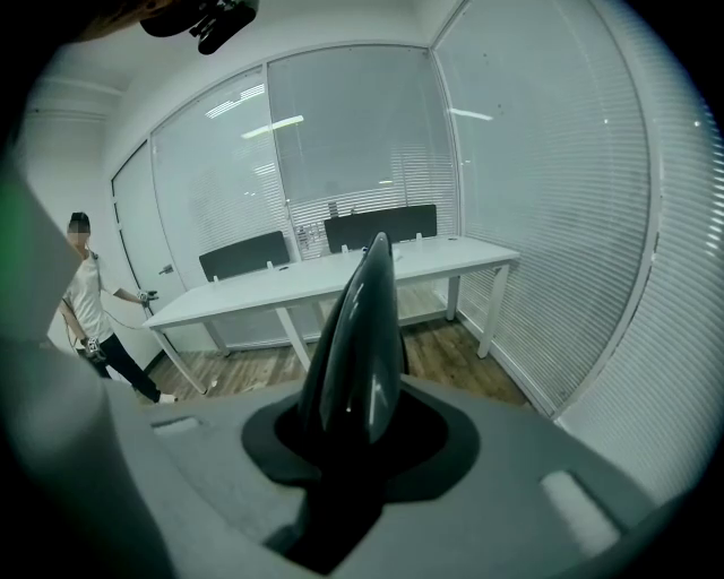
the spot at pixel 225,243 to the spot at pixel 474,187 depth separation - 14.7 centimeters
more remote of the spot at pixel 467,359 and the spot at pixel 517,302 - The spot at pixel 467,359
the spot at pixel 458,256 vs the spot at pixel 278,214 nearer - The spot at pixel 458,256
